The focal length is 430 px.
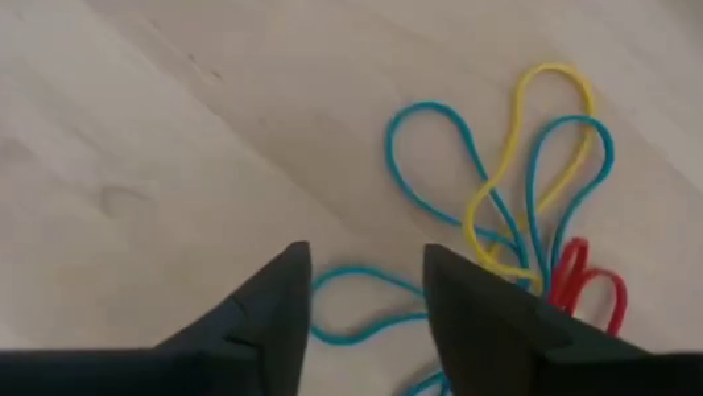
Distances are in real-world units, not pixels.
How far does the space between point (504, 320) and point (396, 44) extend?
99 millimetres

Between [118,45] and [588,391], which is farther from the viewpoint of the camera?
[118,45]

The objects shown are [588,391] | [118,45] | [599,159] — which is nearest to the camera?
[588,391]

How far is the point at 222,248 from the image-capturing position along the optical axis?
0.446 feet

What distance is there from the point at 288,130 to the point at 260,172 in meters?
0.016

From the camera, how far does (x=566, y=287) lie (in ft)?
0.503

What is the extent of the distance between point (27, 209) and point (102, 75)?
0.155ft

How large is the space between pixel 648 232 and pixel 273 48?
146 millimetres

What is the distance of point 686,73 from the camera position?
15.4cm

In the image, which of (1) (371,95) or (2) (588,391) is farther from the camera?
(1) (371,95)

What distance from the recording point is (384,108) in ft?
0.459

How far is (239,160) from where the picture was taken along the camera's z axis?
0.134 m

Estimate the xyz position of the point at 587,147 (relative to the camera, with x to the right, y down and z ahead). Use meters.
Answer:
(0.082, -0.018, 0.151)

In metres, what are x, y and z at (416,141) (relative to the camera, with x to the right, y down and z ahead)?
(0.021, -0.019, 0.142)

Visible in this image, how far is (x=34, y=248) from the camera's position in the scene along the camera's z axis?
0.128 metres

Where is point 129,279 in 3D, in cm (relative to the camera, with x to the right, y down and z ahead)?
(-7.0, 2.6, 13.3)

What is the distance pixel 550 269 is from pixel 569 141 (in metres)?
0.045

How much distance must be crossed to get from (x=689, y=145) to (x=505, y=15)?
0.269ft

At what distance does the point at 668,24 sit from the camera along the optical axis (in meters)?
0.152

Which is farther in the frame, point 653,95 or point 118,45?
point 653,95

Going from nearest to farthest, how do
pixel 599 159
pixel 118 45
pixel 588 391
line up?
pixel 588 391, pixel 118 45, pixel 599 159

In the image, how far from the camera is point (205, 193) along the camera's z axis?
13.4cm

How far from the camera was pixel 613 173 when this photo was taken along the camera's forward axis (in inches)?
6.03
